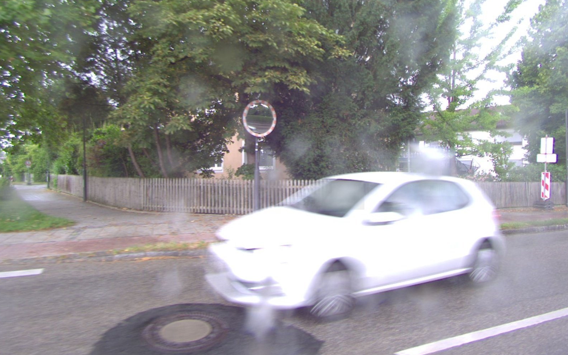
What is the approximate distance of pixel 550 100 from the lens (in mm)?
20886

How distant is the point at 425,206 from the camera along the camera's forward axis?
15.6ft

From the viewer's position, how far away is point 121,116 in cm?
804

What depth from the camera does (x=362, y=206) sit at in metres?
4.28

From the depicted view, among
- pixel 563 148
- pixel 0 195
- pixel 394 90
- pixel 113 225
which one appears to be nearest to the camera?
pixel 113 225

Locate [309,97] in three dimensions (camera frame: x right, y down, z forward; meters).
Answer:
(0.73, -2.26, 10.27)

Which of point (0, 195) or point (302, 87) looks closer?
point (302, 87)

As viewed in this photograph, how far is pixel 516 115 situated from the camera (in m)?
23.5

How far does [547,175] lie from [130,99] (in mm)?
16300

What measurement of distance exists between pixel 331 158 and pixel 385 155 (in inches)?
77.0

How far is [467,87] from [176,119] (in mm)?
11599

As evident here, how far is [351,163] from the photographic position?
1086 cm

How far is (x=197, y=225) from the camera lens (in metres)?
7.97

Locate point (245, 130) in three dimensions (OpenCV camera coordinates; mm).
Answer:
(-1058, -1244, 9542)

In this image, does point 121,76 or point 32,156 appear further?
point 32,156

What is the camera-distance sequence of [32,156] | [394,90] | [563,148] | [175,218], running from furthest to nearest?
[32,156], [563,148], [394,90], [175,218]

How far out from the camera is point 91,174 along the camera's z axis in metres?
14.0

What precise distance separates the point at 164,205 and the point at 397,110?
744 cm

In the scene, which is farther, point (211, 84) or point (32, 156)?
point (32, 156)

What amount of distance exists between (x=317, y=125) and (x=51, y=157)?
73.7 feet

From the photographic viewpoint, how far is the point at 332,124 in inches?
401

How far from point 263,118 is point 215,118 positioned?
2.48 metres

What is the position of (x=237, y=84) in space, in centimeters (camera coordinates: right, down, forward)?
(-129, -247, 965)
